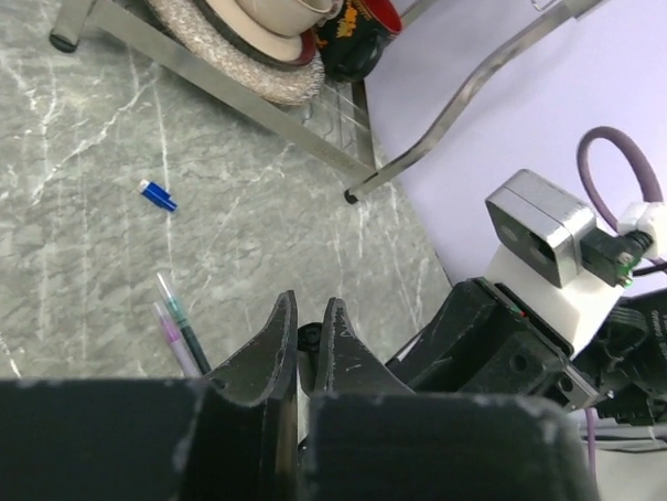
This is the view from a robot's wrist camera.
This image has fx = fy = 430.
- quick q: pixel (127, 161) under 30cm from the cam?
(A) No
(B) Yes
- (A) No
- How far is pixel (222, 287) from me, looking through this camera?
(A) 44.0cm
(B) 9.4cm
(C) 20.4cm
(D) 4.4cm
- (A) 44.0cm
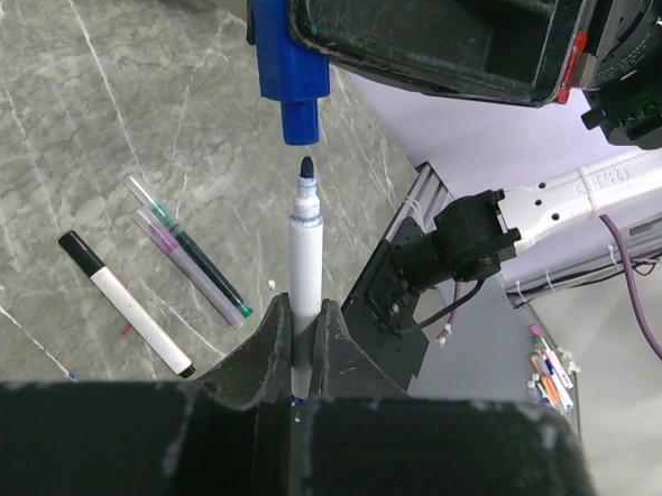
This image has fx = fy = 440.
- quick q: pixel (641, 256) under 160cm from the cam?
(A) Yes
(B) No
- (A) Yes
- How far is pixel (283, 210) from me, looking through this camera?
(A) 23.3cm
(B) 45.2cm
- (B) 45.2cm
